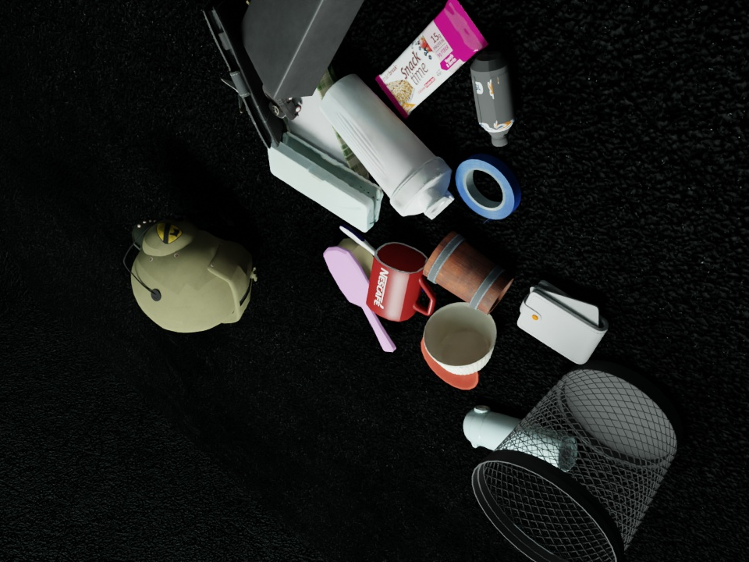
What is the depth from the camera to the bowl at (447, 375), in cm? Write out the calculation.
Opposite edges: (420, 348), (478, 383)
Actual size across the line of sight ≈ 11.7 cm
Size in the image = √((478 − 420)² + (383 − 348)²) = 68 px
Focal length ≈ 720 px
Depth = focal length × actual size / size in the image = 720 × 11.7 / 68 = 123.9 cm
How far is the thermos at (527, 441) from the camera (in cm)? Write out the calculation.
Opposite edges: (463, 423), (578, 453)
Actual size across the line of sight ≈ 20.5 cm
Size in the image = √((578 − 463)² + (453 − 423)²) = 119 px
Depth = focal length × actual size / size in the image = 720 × 20.5 / 119 = 124.0 cm
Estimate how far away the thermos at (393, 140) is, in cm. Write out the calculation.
Opposite edges: (326, 91), (444, 209)
Actual size across the line of sight ≈ 23.2 cm
Size in the image = √((444 − 326)² + (209 − 91)²) = 167 px
Depth = focal length × actual size / size in the image = 720 × 23.2 / 167 = 100.0 cm
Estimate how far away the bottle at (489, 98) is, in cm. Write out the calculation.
Opposite edges: (486, 50), (500, 147)
Actual size across the line of sight ≈ 11.5 cm
Size in the image = √((500 − 486)² + (147 − 50)²) = 98 px
Depth = focal length × actual size / size in the image = 720 × 11.5 / 98 = 84.5 cm
